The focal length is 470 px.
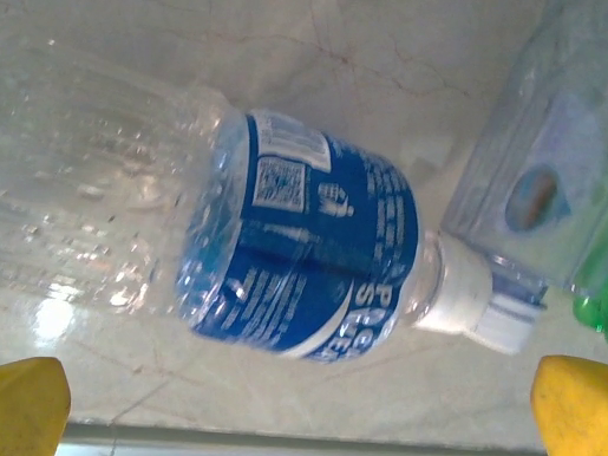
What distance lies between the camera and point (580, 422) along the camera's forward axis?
8.2 cm

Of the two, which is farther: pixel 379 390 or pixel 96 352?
pixel 379 390

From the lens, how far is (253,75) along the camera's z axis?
0.483 feet

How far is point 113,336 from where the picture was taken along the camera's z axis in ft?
0.531

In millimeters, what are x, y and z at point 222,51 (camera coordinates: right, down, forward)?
(-26, -55, 143)

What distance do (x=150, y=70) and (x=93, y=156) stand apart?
0.032 metres

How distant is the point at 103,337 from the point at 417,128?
5.28 inches

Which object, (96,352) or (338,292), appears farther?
(96,352)

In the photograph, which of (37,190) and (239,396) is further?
(239,396)

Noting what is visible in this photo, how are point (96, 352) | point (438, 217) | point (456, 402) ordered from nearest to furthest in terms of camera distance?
point (96, 352)
point (438, 217)
point (456, 402)

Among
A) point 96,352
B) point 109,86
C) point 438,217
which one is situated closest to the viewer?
point 109,86

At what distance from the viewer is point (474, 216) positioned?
0.577ft

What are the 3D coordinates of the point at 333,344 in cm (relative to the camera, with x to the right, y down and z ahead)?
(0.7, 2.9, 11.8)

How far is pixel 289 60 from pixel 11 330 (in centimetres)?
12.8

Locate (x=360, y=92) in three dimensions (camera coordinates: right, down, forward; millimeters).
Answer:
(20, -47, 159)

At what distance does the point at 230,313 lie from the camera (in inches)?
4.18

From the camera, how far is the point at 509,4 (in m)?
0.164

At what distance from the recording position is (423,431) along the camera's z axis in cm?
21.7

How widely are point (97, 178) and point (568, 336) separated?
0.711ft

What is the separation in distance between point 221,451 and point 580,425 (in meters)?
0.143

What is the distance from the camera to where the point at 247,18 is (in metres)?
0.142

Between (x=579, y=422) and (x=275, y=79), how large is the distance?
0.121m

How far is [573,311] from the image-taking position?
0.210m
